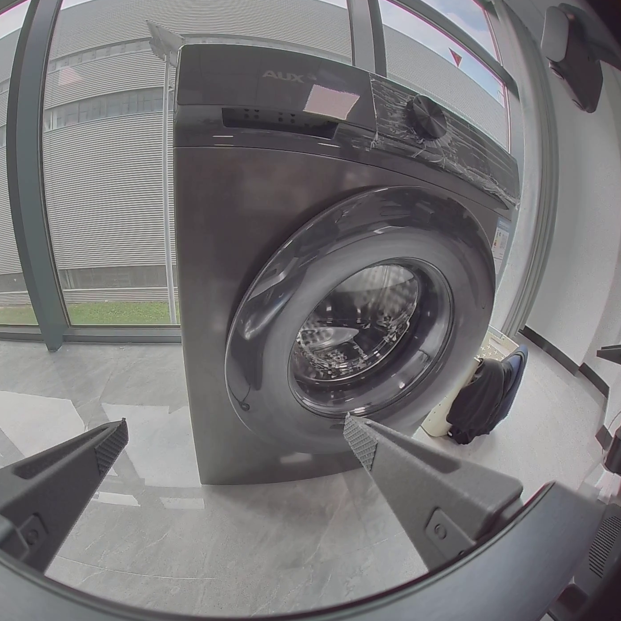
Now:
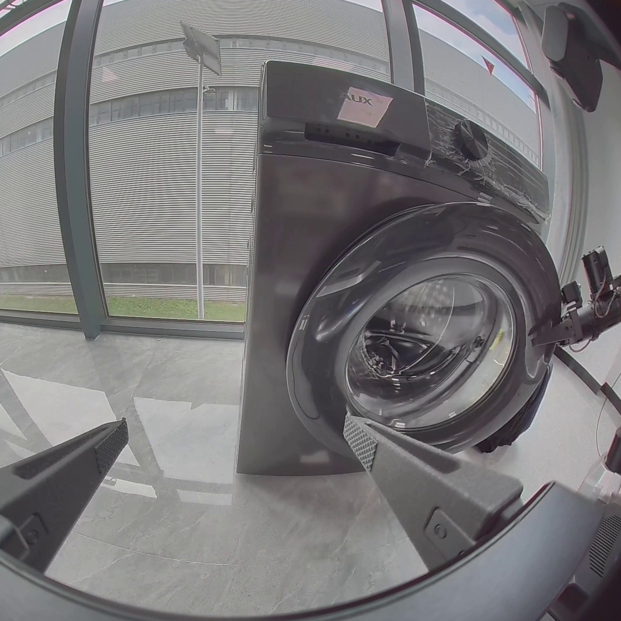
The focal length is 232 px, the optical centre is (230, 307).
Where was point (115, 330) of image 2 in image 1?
[78, 340]
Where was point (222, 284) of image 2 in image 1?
hidden
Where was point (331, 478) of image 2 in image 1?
[300, 483]
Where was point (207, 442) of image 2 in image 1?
[171, 453]
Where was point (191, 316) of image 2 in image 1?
[154, 321]
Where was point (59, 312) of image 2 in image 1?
[22, 324]
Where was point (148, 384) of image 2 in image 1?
[110, 395]
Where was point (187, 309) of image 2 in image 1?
[149, 314]
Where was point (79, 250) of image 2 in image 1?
[36, 259]
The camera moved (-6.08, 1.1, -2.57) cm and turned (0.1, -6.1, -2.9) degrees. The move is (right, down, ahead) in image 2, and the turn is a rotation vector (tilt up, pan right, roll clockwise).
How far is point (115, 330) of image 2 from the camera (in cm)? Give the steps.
Same point in image 1: (78, 340)
Lens distortion: too large to triangulate
Estimated depth ≈ 117.2 cm
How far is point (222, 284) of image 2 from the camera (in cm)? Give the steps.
Same point in image 1: hidden, so can't triangulate
Estimated depth ≈ 110.3 cm
